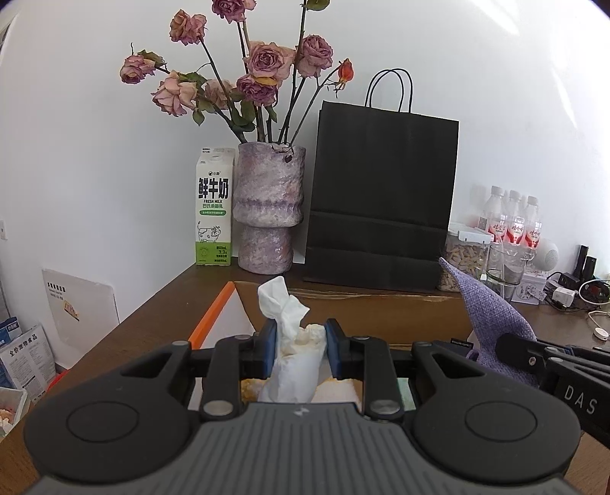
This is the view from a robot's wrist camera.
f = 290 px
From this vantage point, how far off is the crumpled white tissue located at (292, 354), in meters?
Roughly 0.121 m.
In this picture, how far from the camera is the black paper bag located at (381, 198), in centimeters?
The depth is 47.6 cm.
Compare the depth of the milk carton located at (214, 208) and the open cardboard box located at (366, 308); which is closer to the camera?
The closer one is the open cardboard box.
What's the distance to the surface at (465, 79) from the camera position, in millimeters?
Approximately 478 mm.
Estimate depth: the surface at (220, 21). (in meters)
0.485 m from the camera.
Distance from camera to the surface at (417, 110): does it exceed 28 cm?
Yep
